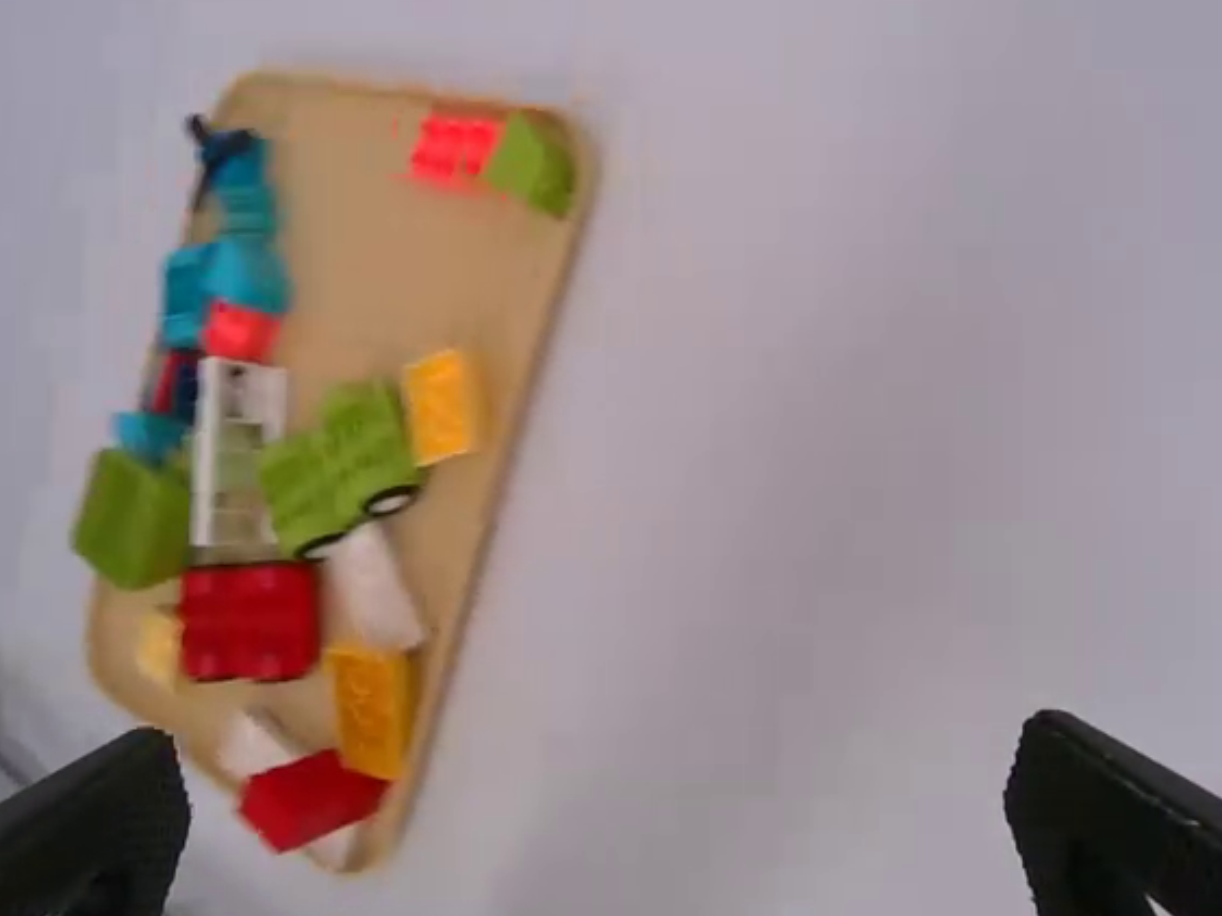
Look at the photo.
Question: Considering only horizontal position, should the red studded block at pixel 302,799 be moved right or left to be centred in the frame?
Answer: right

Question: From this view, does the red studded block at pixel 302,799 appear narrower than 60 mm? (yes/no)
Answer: yes

